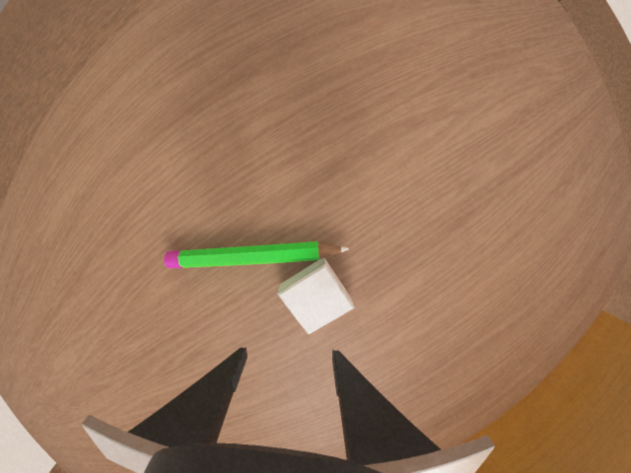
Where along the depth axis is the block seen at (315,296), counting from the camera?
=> The block seen at (315,296) sits about 135 mm away.
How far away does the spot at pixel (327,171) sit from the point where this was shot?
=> Roughly 143 mm.
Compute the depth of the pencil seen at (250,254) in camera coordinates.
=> Around 139 mm.
